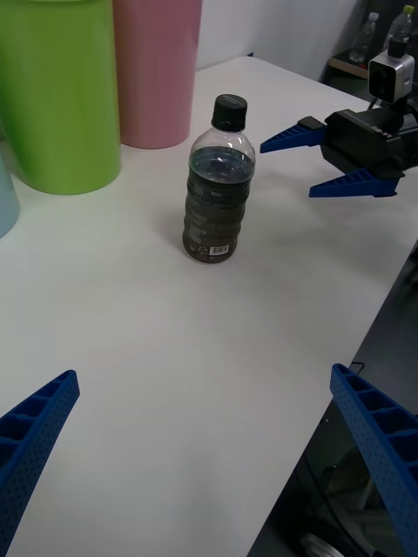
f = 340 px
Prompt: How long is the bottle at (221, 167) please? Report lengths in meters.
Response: 0.179 meters

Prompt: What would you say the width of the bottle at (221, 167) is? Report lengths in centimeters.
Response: 6.1 centimeters

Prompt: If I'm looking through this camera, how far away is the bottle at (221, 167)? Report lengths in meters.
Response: 0.322 meters

